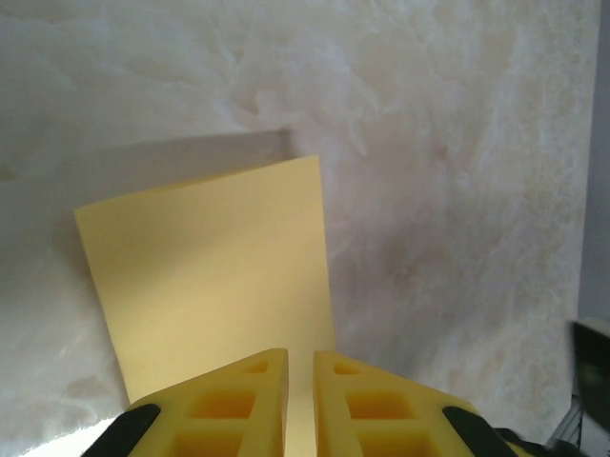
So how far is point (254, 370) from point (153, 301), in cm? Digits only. 6.2
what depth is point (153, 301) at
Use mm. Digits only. 127
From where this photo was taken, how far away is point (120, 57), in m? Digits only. 0.118
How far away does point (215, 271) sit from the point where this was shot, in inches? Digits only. 5.5
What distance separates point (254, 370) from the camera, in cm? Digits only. 8.0
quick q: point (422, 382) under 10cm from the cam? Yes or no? no
